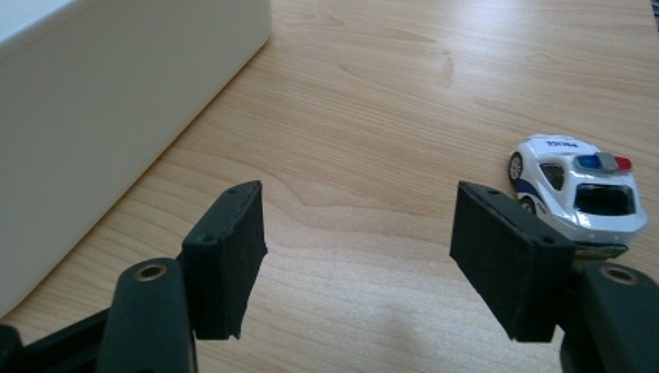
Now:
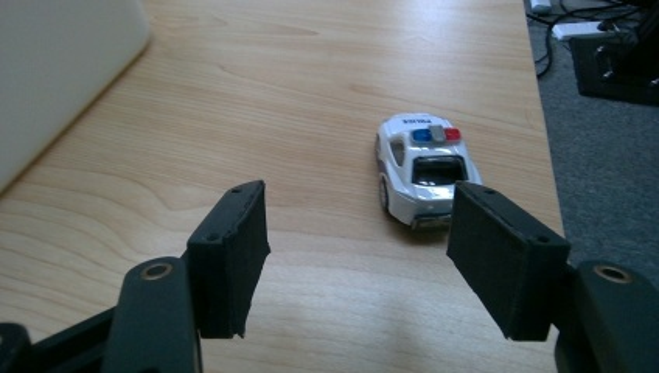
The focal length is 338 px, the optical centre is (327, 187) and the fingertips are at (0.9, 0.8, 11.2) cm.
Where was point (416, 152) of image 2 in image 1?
[581, 178]
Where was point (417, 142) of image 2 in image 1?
[582, 168]
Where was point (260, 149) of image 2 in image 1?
[389, 154]
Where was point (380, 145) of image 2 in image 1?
[522, 164]
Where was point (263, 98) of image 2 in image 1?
[387, 103]
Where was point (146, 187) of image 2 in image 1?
[280, 180]
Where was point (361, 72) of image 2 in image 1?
[484, 85]
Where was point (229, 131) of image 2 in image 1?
[356, 132]
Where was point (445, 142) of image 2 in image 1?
[614, 171]
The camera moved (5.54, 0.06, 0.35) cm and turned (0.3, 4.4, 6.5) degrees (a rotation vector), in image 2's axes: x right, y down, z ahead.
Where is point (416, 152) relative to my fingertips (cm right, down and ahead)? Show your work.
In image 1: (581, 178)
Lens distortion: small
Corrected for the turn = (581, 178) rotated by (-0.3, -4.4, -6.5) degrees = (540, 154)
Disparity in x = 540 - 416 = 124 px
Pixels from centre = 540 - 327 = 213 px
Depth = (focal length * move right - pixels from centre * move ahead) / disparity = (338 * 5.54 - 213 * 0.35) / 124 = (1872.52 - 74.55) / 124 = 1797.97 / 124 = 14.5 cm
Right of the camera = (x - centre x) * depth / focal length = (416 - 327) * 14.5 / 338 = 3.8 cm
Down from the camera = (y - centre y) * depth / focal length = (152 - 187) * 14.5 / 338 = -1.5 cm
From the fingertips = (right, down, depth) - fingertips = (3.8, -1.5, 14.5) - (0.9, 0.8, 11.2) = (2.9, -2.3, 3.3) cm
If I closed now, would that point be between the fingertips? no
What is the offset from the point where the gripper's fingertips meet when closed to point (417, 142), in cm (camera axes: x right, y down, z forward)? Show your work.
In image 1: (582, 168)
Lens distortion: small
Corrected for the turn = (582, 168) rotated by (-0.3, -4.4, -6.5) degrees = (540, 145)
Disparity in x = 540 - 417 = 123 px
Pixels from centre = 540 - 327 = 213 px
Depth = (focal length * move right - pixels from centre * move ahead) / disparity = (338 * 5.54 - 213 * 0.35) / 123 = (1872.52 - 74.55) / 123 = 1797.97 / 123 = 14.6 cm
Right of the camera = (x - centre x) * depth / focal length = (417 - 327) * 14.6 / 338 = 3.9 cm
Down from the camera = (y - centre y) * depth / focal length = (142 - 187) * 14.6 / 338 = -1.9 cm
From the fingertips = (right, down, depth) - fingertips = (3.9, -1.9, 14.6) - (0.9, 0.8, 11.2) = (3.0, -2.7, 3.4) cm
If I closed now, would that point be between the fingertips? no
